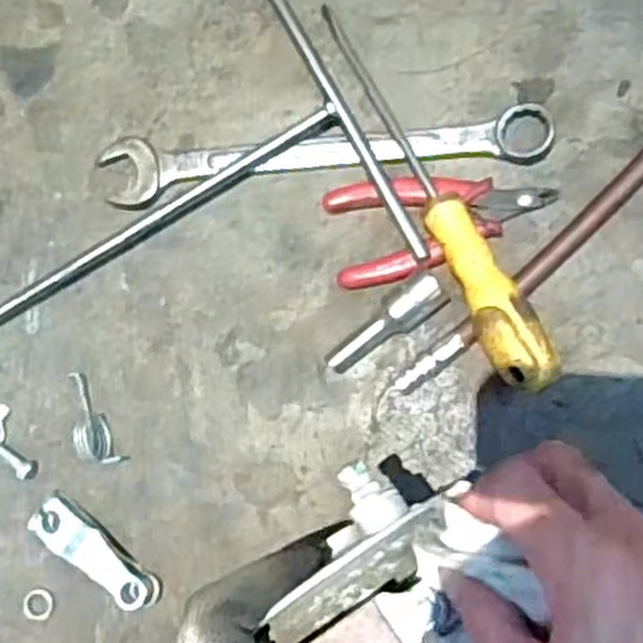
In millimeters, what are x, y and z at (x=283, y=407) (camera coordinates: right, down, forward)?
(-22, 50, 490)

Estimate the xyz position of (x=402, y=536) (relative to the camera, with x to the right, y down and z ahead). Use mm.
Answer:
(31, 83, 324)

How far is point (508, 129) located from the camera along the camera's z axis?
47.6cm

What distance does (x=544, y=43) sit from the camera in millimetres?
483

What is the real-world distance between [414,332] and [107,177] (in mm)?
208

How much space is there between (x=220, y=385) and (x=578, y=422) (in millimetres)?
204

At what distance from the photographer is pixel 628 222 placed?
0.47 meters

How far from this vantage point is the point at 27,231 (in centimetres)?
52.7

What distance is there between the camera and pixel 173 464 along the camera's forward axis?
497 mm

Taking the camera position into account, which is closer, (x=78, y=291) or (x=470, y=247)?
(x=470, y=247)

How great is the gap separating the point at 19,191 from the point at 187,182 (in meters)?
0.11

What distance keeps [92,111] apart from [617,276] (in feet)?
1.07

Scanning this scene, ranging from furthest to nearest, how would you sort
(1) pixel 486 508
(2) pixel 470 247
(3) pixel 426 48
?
(3) pixel 426 48, (2) pixel 470 247, (1) pixel 486 508

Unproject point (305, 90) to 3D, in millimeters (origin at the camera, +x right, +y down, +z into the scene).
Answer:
(-9, -136, 504)

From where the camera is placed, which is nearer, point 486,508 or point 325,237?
point 486,508

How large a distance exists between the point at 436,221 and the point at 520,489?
0.20m

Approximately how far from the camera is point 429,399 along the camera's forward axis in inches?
18.75

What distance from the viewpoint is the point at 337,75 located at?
0.50 metres

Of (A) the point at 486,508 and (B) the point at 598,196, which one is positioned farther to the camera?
(B) the point at 598,196

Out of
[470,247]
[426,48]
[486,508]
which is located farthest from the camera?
[426,48]

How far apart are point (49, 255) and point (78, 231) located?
2.4 cm

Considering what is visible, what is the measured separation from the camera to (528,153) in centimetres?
47.4

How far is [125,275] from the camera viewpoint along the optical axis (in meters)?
0.51
